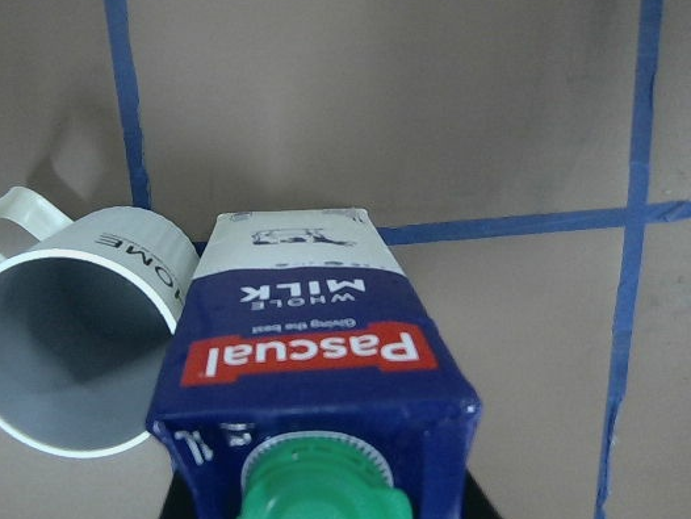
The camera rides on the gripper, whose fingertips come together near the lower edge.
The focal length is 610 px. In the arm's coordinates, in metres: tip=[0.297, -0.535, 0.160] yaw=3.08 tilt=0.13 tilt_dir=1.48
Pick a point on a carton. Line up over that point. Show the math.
Carton: pixel (315, 411)
Going straight down, the gripper lands at: (297, 312)
Error right in the image ≈ -0.003 m
Error up in the image ≈ 0.042 m, ignoring height (the point only appears below the landing spot because of the viewpoint)
Image right, in the arm's axes = (cos(yaw), sin(yaw)) = (cos(3.08), sin(3.08)) = (-0.998, 0.062)
Image up, in the arm's axes = (-sin(yaw), cos(yaw)) = (-0.062, -0.998)
Move = error right × image right + error up × image up = -0.003 × (-0.998, 0.062) + 0.042 × (-0.062, -0.998) = (0.000, -0.042) m
New position = tip + move = (0.297, -0.535) + (0.000, -0.042) = (0.297, -0.577) m
Length of the move = √(0.000² + (-0.042)²) = 0.042 m
Lined up before the move (within 0.02 m)? 0.042 ≥ 0.02, so no
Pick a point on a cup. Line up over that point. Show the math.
Cup: pixel (67, 323)
Going straight down, the gripper lands at: (297, 312)
Error right in the image ≈ -0.114 m
Error up in the image ≈ 0.002 m
Image right, in the arm's axes = (cos(yaw), sin(yaw)) = (cos(3.08), sin(3.08)) = (-0.998, 0.062)
Image up, in the arm's axes = (-sin(yaw), cos(yaw)) = (-0.062, -0.998)
Move = error right × image right + error up × image up = -0.114 × (-0.998, 0.062) + 0.002 × (-0.062, -0.998) = (0.114, -0.009) m
New position = tip + move = (0.297, -0.535) + (0.114, -0.009) = (0.411, -0.544) m
Length of the move = √(0.114² + (-0.009)²) = 0.114 m
Lined up before the move (within 0.02 m)? 0.114 ≥ 0.02, so no
